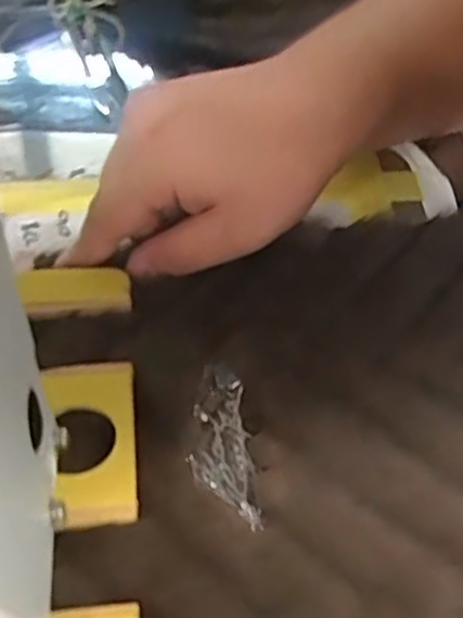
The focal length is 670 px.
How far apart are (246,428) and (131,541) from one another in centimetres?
7.2

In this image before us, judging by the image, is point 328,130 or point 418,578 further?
point 328,130

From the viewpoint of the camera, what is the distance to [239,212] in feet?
1.02

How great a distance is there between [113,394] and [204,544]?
7.8 centimetres

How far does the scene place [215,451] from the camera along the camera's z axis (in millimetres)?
288

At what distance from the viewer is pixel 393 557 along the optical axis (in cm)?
25.0

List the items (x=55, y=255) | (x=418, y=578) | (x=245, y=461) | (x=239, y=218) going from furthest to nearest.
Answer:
(x=55, y=255)
(x=239, y=218)
(x=245, y=461)
(x=418, y=578)

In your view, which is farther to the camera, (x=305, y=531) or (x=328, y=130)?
(x=328, y=130)

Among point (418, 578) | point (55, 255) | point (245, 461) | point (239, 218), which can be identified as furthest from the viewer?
point (55, 255)

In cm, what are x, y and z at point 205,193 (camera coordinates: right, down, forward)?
(-1.1, -4.9, 30.6)

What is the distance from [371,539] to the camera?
0.836ft

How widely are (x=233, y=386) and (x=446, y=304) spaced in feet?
0.36

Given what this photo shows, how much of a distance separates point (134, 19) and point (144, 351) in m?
0.31

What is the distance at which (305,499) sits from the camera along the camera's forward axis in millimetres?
266

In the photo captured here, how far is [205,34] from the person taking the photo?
0.54 meters

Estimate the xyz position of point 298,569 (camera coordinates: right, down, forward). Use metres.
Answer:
(0.025, 0.100, 0.246)

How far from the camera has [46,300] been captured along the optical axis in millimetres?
322

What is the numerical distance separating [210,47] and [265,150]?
277 millimetres

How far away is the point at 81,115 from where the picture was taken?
17.41 inches

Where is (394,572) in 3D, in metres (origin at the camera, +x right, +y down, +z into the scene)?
(0.063, 0.102, 0.247)

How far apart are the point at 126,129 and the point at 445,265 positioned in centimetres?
16.4

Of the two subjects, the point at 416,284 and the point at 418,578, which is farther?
the point at 416,284

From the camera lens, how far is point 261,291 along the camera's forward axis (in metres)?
0.33
